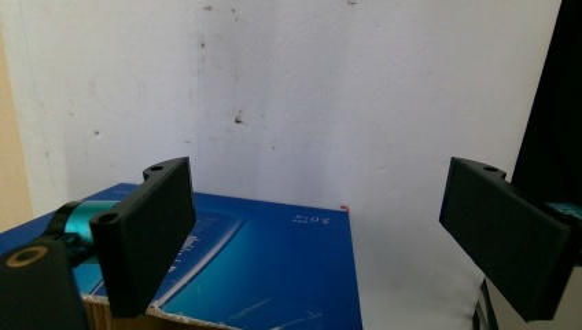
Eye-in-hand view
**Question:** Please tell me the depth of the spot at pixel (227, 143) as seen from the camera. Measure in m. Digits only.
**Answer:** 0.295

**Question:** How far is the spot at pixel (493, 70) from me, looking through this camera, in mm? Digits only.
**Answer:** 251

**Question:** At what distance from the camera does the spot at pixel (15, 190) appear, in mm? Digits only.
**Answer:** 343

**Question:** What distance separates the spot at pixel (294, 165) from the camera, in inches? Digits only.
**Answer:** 11.5

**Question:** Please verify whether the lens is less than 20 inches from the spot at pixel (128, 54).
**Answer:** yep

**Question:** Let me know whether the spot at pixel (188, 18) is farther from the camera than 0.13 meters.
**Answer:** yep

